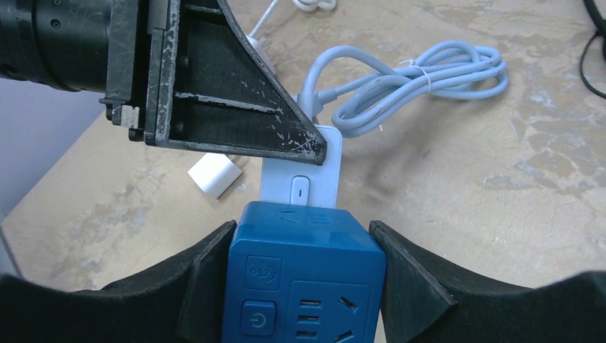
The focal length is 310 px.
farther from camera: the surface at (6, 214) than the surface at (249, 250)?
Yes
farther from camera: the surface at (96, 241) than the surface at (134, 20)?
Yes
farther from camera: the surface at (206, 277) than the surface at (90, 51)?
No
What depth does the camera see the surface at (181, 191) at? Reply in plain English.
I'd estimate 36.2cm.
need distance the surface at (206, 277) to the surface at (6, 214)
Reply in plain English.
Estimated: 58.7cm.
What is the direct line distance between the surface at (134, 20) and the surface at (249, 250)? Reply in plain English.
10.4cm
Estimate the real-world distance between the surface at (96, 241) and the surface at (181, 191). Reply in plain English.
~12.6cm
